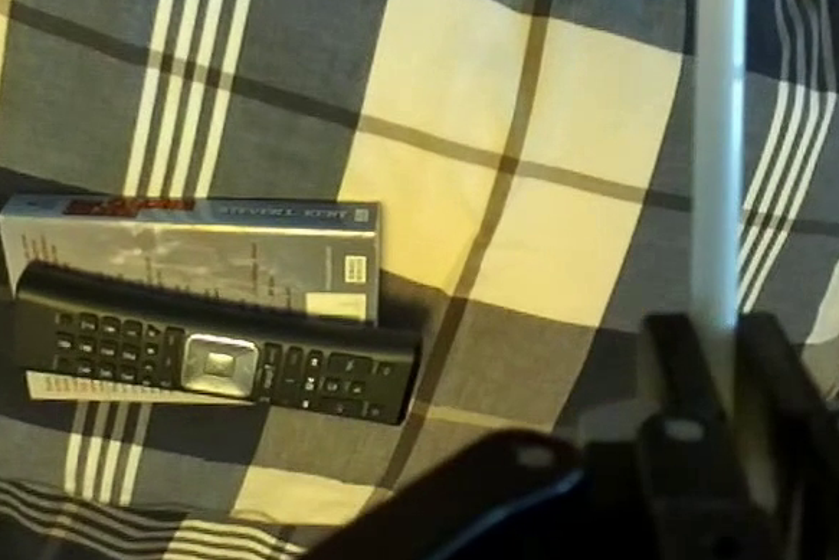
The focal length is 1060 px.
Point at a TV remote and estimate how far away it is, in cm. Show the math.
Position in the image: (117, 331)
Edges: (16, 313), (412, 379)
Size in the image = sqrt((412 - 16)^2 + (379 - 313)^2) = 401 px
Actual size ≈ 18.5 cm
Distance = focal length * actual size / size in the image = 1060 * 18.5 / 401 = 48.9 cm
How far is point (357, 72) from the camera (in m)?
0.495
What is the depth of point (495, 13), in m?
0.516
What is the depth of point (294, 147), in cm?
50.2
